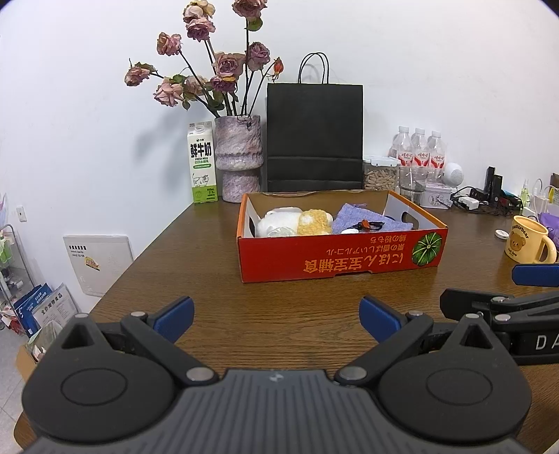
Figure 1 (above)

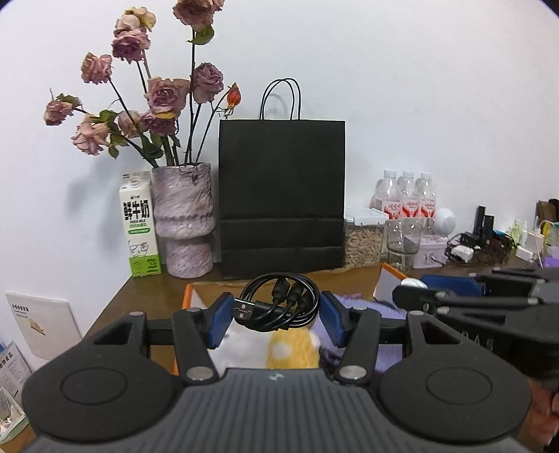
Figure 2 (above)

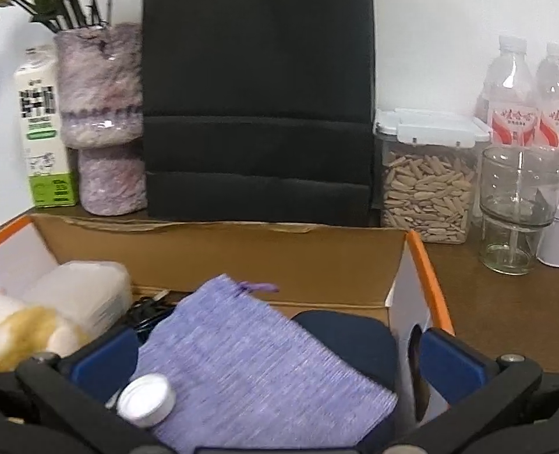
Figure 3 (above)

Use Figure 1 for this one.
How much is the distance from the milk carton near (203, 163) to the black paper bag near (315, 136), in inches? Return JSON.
{"answer_in": 12.6}

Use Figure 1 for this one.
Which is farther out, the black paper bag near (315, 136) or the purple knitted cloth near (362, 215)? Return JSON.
{"answer": "black paper bag"}

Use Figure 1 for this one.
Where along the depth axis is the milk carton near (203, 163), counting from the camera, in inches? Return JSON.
{"answer_in": 27.7}

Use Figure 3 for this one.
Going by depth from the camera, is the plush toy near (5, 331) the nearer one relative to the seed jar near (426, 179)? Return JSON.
{"answer": true}

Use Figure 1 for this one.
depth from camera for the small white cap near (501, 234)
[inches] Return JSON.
{"answer_in": 18.6}

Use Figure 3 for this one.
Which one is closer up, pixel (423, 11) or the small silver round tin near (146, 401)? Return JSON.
{"answer": "small silver round tin near (146, 401)"}

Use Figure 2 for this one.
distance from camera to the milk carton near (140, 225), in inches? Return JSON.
{"answer_in": 20.3}

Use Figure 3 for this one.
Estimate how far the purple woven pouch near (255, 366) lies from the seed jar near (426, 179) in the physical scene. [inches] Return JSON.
{"answer_in": 11.1}

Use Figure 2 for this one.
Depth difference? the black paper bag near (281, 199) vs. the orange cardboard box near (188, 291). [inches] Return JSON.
{"answer_in": 6.9}

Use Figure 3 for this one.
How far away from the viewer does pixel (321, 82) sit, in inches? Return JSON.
{"answer_in": 15.8}

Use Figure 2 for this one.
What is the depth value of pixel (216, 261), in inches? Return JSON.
{"answer_in": 23.9}

